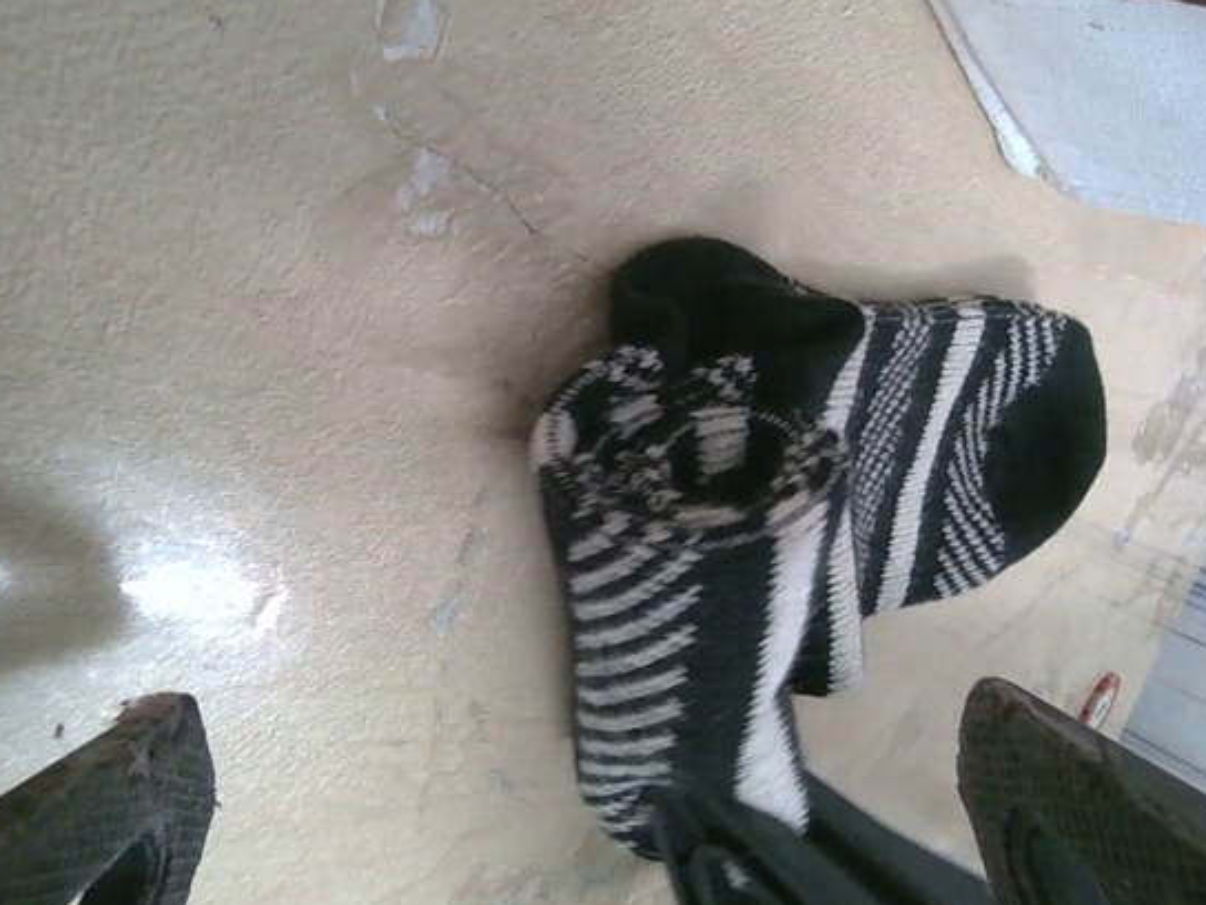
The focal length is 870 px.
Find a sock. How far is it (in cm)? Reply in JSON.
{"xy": [683, 493], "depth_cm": 11.8}
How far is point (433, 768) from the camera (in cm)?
15.0
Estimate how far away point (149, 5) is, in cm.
8.6
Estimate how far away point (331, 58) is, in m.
0.099
